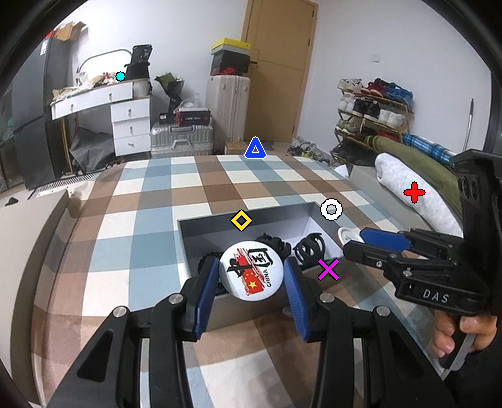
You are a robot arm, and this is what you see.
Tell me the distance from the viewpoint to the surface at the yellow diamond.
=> 221 mm.
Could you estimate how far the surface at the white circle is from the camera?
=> 373 mm.
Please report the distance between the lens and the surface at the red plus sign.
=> 304 mm.
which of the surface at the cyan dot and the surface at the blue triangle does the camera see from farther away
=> The surface at the blue triangle.
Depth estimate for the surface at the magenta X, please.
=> 176 mm.
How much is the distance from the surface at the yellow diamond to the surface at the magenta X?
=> 109 mm.
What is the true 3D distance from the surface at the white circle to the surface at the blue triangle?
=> 1813 mm.
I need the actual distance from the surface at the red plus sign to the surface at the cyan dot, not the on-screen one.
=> 1941 mm.
